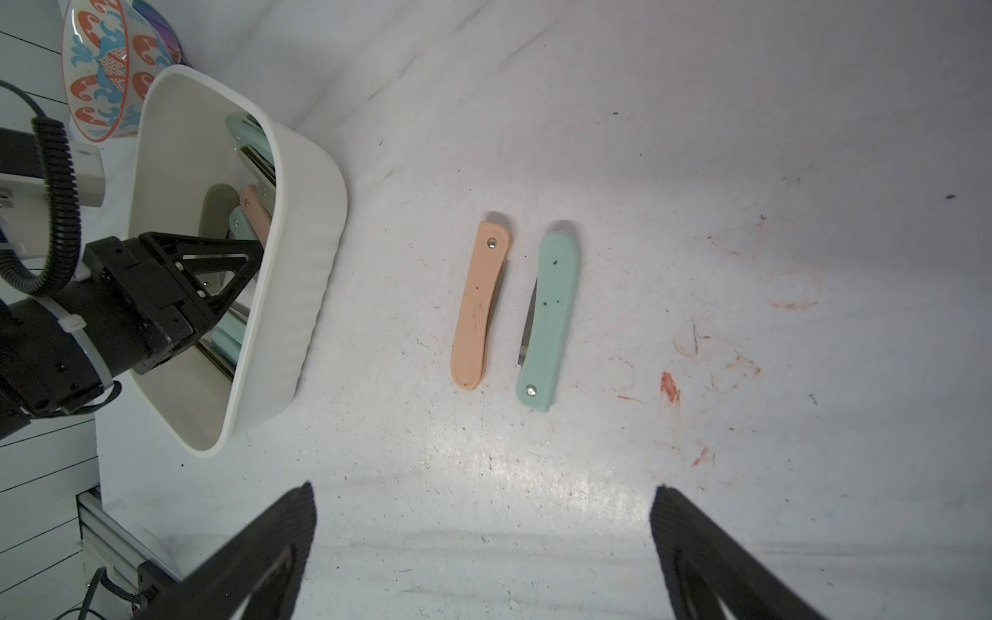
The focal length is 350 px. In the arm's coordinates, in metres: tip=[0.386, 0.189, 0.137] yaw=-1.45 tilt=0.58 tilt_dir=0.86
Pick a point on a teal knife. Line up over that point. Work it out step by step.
Teal knife: pixel (549, 315)
Going straight down, the gripper lands at: (566, 393)
Error right in the image ≈ -0.008 m
Error up in the image ≈ 0.044 m
Image right, in the arm's axes = (cos(yaw), sin(yaw)) = (cos(-1.45), sin(-1.45)) = (0.121, -0.993)
Image up, in the arm's axes = (-sin(yaw), cos(yaw)) = (0.993, 0.121)
Move = error right × image right + error up × image up = -0.008 × (0.121, -0.993) + 0.044 × (0.993, 0.121) = (0.043, 0.013) m
New position = tip + move = (0.386, 0.189) + (0.043, 0.013) = (0.429, 0.202) m
Distance to move = √(0.043² + 0.013²) = 0.045 m
Lined up already (within 0.02 m)? 0.045 ≥ 0.02, so no
